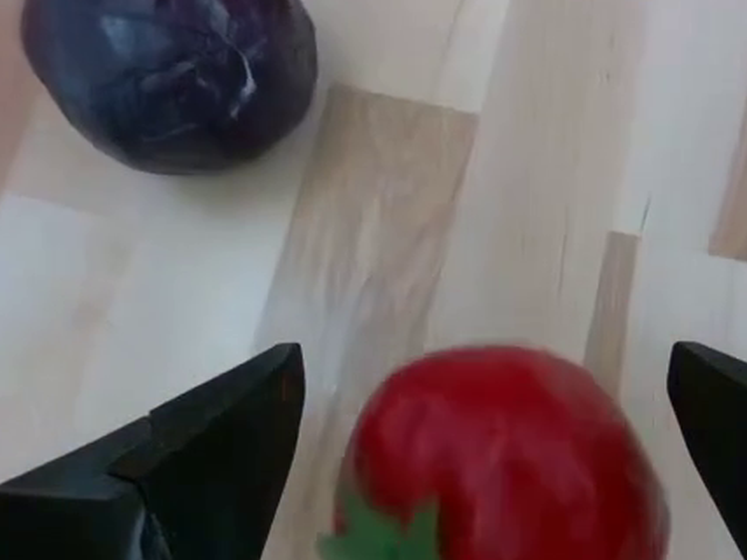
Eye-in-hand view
- How far is it, along the gripper's heading, from the fingertips to the dark purple ball?
- 3.4 centimeters
- L/R offset to the dark purple ball from the tips?
- 6.8 centimeters left
- Looking at the wrist camera feed, what's the up/down separation between the dark purple ball and the gripper's pointing line?
- 5.8 centimeters up
